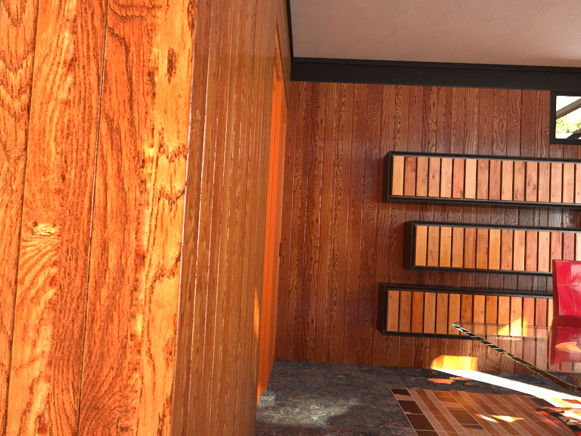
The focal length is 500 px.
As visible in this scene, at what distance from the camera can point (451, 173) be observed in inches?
156

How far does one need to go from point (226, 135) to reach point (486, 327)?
1653 mm

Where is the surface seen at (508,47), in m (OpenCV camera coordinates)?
(1.70, -1.33, 3.92)

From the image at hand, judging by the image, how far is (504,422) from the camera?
290 cm

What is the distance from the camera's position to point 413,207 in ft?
13.9

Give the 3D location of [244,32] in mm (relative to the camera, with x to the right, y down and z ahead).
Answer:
(-130, -527, 1432)

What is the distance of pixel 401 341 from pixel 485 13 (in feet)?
8.40

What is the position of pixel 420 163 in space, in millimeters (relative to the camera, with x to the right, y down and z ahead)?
(1022, -425, 3950)

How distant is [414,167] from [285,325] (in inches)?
65.9

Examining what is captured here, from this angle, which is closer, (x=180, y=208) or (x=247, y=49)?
(x=180, y=208)

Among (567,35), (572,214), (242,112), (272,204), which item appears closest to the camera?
(242,112)

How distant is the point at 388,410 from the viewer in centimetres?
304

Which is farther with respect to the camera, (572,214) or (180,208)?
(572,214)

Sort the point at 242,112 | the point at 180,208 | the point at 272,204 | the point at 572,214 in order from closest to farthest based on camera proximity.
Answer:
1. the point at 180,208
2. the point at 242,112
3. the point at 272,204
4. the point at 572,214

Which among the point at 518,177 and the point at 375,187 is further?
the point at 375,187

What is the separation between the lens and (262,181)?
2.19m

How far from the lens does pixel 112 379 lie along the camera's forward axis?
32.2 inches

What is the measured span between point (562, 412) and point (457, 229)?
1419 millimetres

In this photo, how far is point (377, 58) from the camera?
168 inches

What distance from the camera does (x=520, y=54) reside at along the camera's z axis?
404cm

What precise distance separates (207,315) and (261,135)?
113 centimetres

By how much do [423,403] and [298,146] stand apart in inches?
88.5

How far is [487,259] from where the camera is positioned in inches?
154
